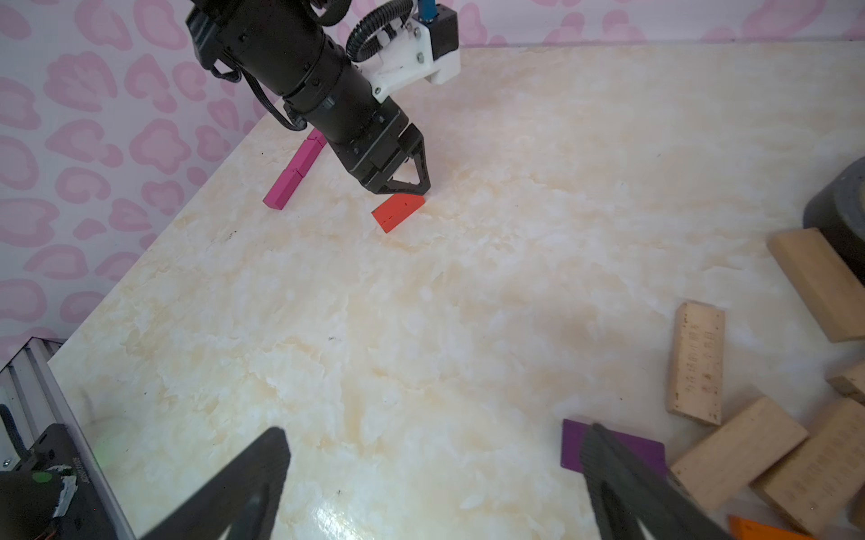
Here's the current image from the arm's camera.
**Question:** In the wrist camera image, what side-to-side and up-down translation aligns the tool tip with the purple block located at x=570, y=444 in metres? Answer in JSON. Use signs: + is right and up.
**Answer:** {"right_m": 0.097, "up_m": -0.107}

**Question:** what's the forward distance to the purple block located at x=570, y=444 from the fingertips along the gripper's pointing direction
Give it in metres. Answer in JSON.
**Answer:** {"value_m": 0.076}

